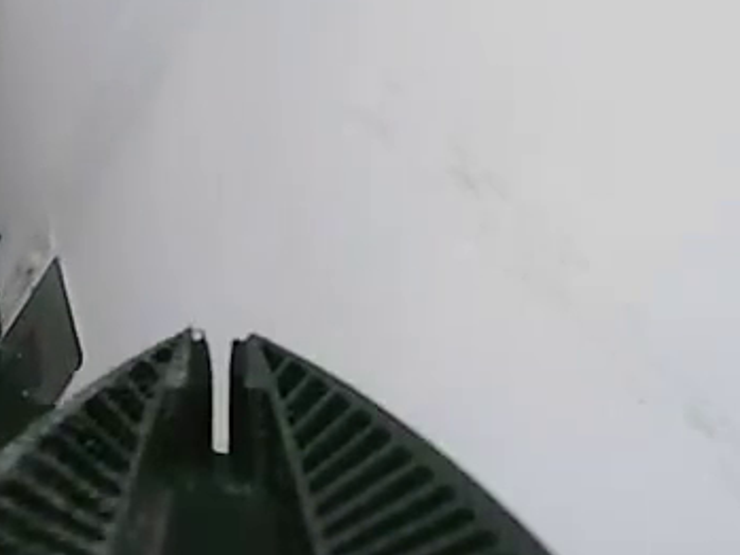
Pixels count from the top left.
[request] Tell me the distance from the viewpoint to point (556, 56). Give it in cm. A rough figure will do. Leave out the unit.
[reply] 72
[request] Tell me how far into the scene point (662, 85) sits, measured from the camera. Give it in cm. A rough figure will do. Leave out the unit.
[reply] 64
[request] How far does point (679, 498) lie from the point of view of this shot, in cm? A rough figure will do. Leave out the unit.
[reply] 58
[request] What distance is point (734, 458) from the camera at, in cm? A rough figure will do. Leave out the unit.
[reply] 56
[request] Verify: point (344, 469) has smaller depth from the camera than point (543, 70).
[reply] yes
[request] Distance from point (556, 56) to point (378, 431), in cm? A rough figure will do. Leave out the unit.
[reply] 65
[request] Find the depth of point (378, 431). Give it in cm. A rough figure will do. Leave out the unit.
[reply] 11
